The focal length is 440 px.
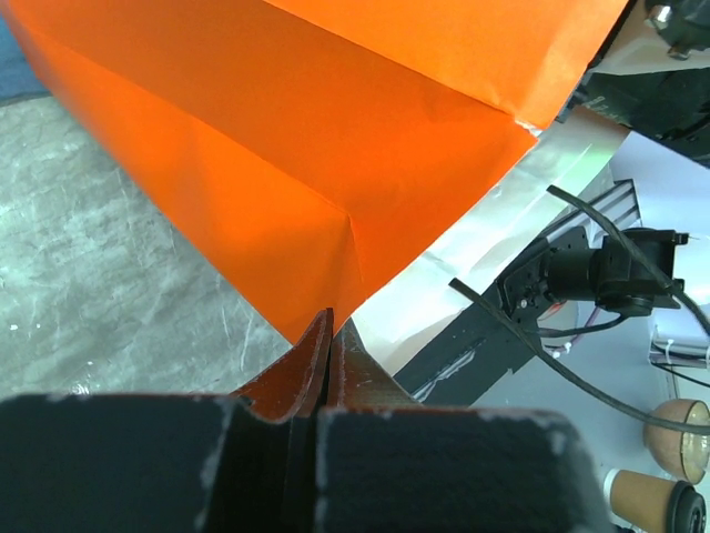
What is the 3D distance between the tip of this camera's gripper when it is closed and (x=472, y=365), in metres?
0.350

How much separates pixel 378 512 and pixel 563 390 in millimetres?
623

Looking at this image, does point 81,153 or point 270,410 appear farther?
point 81,153

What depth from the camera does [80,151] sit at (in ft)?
0.861

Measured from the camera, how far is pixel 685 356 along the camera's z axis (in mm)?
708

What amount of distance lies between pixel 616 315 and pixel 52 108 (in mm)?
727

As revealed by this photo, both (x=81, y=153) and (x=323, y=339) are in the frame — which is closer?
(x=323, y=339)

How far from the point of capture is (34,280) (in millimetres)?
249

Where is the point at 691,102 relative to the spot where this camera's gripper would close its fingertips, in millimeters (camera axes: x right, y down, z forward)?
(137, -82, 17)

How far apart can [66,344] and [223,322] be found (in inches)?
3.80

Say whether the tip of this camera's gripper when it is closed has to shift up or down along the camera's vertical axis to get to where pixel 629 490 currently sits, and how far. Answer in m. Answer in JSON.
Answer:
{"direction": "down", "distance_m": 0.293}

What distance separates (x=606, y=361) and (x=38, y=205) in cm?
70.6

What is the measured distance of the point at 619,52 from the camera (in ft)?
0.443

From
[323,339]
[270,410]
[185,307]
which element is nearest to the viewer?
[270,410]

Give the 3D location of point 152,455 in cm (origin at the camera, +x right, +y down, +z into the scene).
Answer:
(-1.4, 1.3, 3.1)

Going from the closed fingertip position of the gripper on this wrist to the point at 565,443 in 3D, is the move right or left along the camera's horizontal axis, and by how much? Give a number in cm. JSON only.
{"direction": "right", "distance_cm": 2.2}

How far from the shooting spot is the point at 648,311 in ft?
1.427

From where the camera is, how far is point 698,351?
0.695 meters

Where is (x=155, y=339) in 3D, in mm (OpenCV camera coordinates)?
(-131, 46, 287)

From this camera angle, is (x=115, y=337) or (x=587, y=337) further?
(x=587, y=337)

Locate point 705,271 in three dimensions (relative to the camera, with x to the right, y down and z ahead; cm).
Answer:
(32.2, 0.2, 39.3)

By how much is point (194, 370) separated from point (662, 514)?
618 millimetres

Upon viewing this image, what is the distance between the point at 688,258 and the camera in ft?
1.327

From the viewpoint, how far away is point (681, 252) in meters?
0.410

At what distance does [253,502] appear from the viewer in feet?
0.153

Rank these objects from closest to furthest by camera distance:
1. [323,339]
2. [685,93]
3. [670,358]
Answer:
[323,339] < [685,93] < [670,358]

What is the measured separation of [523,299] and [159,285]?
1.296 feet
